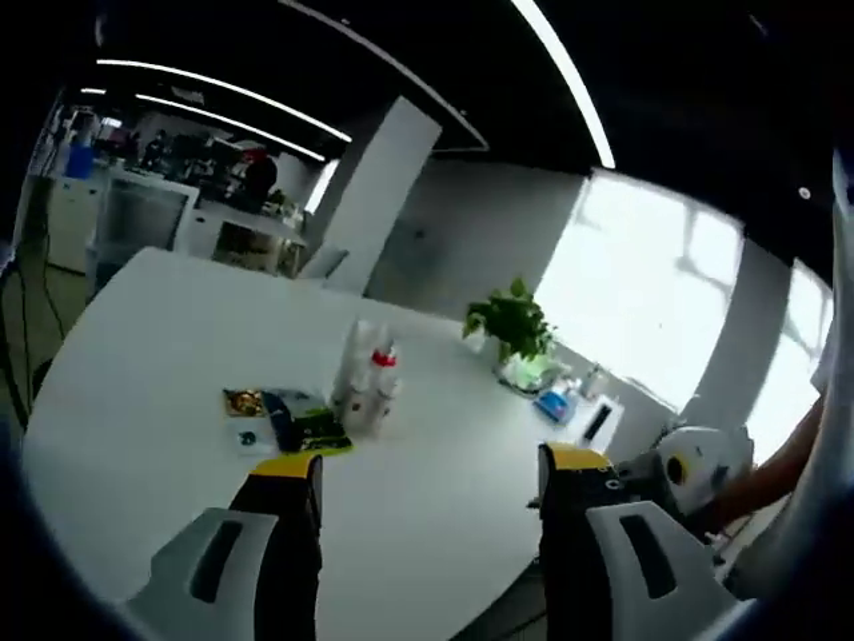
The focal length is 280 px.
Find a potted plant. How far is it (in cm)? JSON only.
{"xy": [514, 326], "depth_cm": 111.7}
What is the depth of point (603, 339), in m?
2.126
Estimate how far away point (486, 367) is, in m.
1.108
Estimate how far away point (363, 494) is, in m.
0.311
